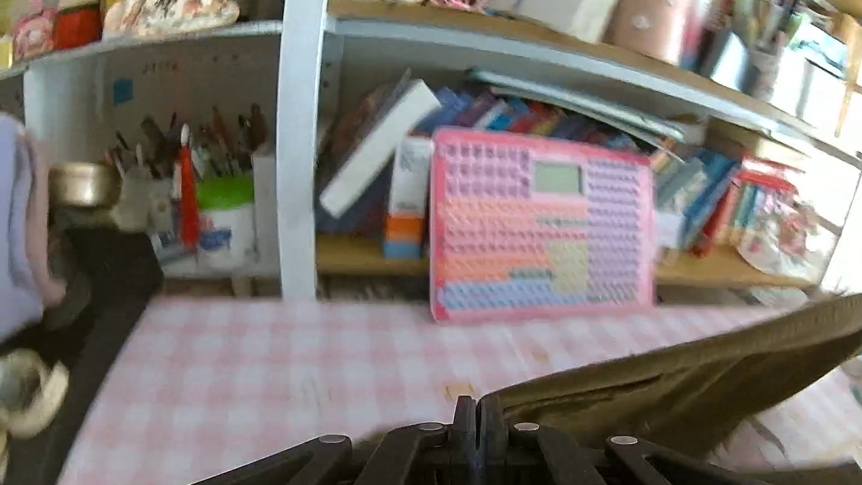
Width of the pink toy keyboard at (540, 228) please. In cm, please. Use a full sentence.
The physical width of the pink toy keyboard at (540, 228) comes out to 21.0 centimetres.
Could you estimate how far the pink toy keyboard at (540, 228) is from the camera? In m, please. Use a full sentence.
The depth of the pink toy keyboard at (540, 228) is 0.517 metres.
